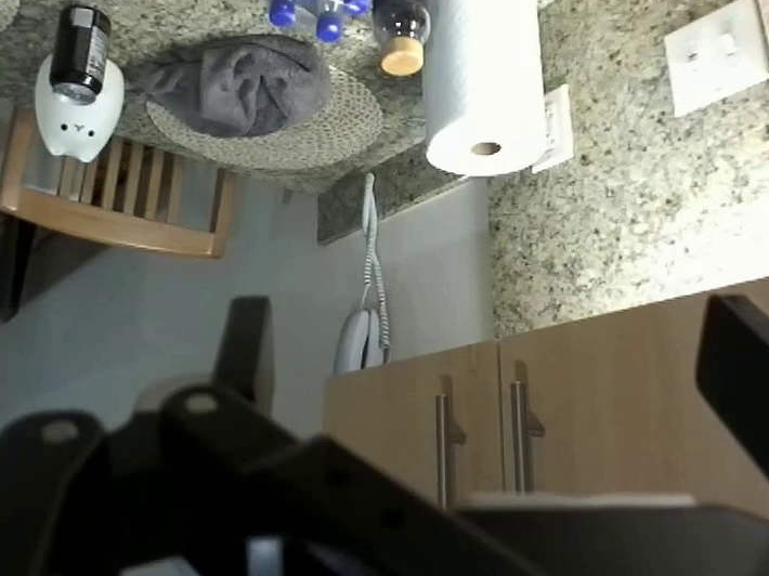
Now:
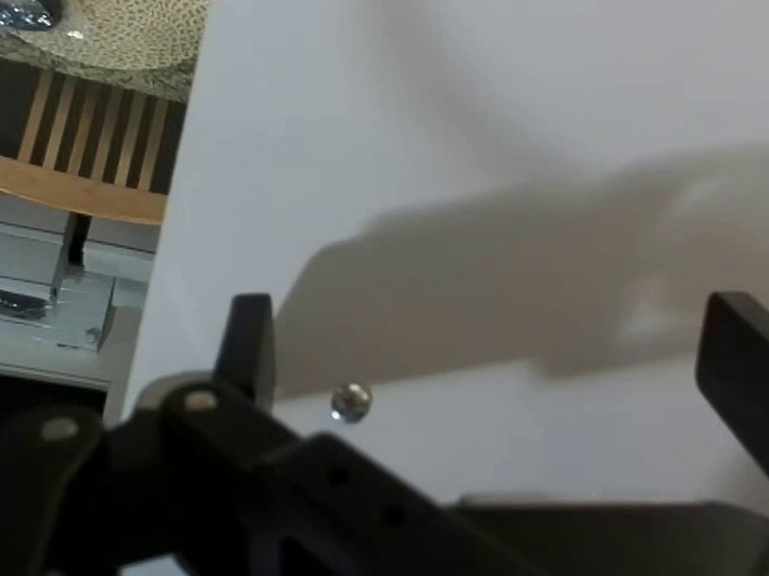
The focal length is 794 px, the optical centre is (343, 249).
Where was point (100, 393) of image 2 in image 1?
out of view
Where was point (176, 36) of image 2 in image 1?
out of view
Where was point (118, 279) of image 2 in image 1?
out of view
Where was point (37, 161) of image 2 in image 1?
out of view
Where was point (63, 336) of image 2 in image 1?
out of view
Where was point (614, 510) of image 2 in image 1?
on the gripper
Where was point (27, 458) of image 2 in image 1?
on the gripper
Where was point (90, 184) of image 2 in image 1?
out of view
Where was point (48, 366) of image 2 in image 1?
out of view
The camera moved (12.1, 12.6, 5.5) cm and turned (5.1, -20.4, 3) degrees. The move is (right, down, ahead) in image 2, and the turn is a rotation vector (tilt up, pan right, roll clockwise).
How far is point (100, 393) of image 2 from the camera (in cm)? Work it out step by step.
Same point in image 1: out of view, so can't triangulate
Estimated depth: about 458.4 cm
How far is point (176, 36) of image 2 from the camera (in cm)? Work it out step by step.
Same point in image 1: out of view, so can't triangulate
Estimated depth: about 116.1 cm
